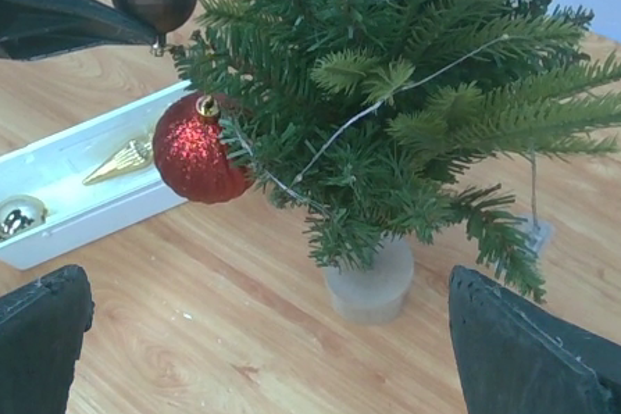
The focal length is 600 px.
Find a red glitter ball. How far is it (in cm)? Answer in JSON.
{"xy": [197, 171], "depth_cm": 28.9}
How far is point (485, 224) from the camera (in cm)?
30.4
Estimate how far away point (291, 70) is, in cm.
25.5
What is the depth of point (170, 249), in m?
0.570
